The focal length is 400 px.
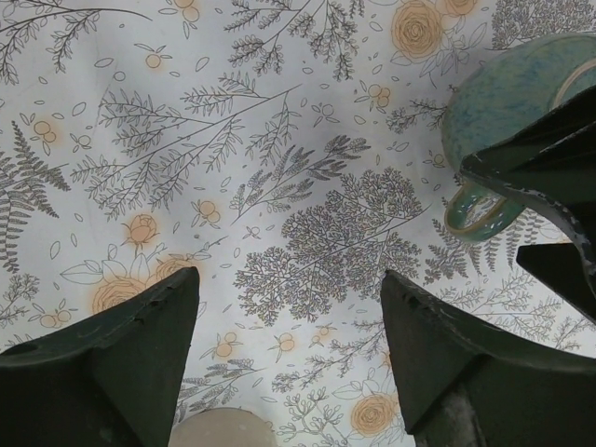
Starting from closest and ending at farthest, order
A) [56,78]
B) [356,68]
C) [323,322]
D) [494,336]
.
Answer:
[494,336], [56,78], [356,68], [323,322]

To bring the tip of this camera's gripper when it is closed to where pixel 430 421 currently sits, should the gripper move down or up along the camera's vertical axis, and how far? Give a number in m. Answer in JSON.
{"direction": "down", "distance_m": 0.026}

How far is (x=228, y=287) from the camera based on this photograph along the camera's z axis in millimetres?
286

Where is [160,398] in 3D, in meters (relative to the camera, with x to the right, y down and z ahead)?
(-0.037, 0.047, 0.106)

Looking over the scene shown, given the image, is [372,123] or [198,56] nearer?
[198,56]

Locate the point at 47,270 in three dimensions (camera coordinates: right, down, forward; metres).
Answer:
(-0.163, 0.030, 0.255)

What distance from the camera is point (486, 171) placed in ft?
0.682

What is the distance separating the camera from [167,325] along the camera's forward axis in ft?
0.364

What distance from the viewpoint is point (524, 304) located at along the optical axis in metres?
0.350

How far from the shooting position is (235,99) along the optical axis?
0.858 ft

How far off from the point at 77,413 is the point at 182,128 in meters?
0.217

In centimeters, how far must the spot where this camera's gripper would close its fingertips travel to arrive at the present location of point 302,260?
14.6

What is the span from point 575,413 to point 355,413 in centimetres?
31.3

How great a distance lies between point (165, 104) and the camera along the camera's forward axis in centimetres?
25.3

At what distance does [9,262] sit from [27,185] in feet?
0.167

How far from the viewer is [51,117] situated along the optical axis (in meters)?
0.239

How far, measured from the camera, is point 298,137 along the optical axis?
276 millimetres

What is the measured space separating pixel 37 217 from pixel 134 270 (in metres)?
0.067

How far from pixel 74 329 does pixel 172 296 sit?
0.032 metres

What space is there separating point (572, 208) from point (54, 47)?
0.914ft

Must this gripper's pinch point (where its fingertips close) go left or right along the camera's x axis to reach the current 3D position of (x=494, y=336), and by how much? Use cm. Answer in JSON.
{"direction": "right", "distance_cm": 4.5}

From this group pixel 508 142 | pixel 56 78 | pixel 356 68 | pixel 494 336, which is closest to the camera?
pixel 494 336

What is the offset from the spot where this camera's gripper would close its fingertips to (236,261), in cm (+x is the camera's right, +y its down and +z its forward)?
(-4.0, 0.6, 13.4)

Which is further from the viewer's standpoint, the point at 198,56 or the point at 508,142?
the point at 198,56

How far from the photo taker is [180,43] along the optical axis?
24.8cm

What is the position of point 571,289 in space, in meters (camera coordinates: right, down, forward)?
(0.162, 0.039, 0.237)

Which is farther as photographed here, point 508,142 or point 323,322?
point 323,322
